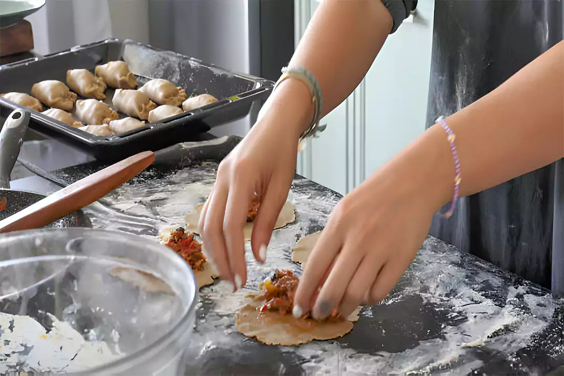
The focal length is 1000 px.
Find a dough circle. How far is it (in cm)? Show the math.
Position in the image: (247, 229)
Endpoints: (186, 221), (295, 218)
Span in the image = √((295 - 186)² + (221 - 218)²) = 109 px
Actual span ≈ 11.4 cm
Depth = focal length × actual span / span in the image = 1000 × 11.4 / 109 = 104.6 cm
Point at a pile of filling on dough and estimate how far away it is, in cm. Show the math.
Position in the image: (283, 293)
Endpoints: (260, 283), (340, 318)
Span in the image = √((340 - 260)² + (318 - 283)²) = 87 px
Actual span ≈ 7.9 cm
Depth = focal length × actual span / span in the image = 1000 × 7.9 / 87 = 90.8 cm
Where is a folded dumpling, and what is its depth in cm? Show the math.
Position in the image: (164, 93)
Endpoints: (142, 85), (185, 99)
Span in the image = √((185 - 142)² + (99 - 85)²) = 45 px
Actual span ≈ 6.2 cm
Depth = focal length × actual span / span in the image = 1000 × 6.2 / 45 = 137.8 cm
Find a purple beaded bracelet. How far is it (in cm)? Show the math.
Position in the image: (457, 163)
Endpoints: (443, 116), (451, 214)
Span in the image = √((451 - 443)² + (214 - 116)²) = 98 px
Actual span ≈ 7.6 cm
Depth = focal length × actual span / span in the image = 1000 × 7.6 / 98 = 77.6 cm
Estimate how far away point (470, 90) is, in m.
1.005
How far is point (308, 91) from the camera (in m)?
0.919
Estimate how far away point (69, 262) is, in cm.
73.8
